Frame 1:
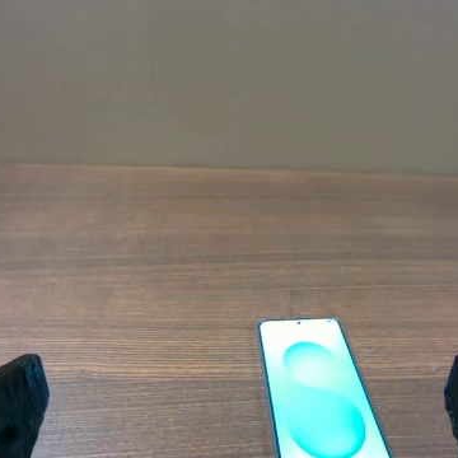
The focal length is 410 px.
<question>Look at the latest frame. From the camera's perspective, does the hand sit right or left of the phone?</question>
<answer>Left</answer>
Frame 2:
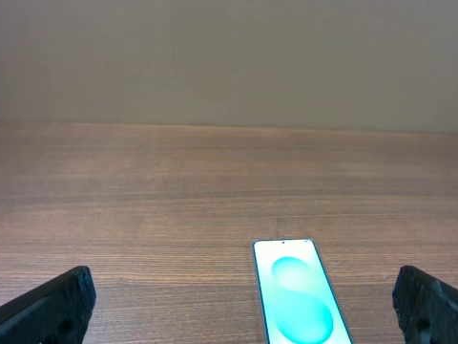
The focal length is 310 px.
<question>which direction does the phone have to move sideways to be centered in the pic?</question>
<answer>Left</answer>
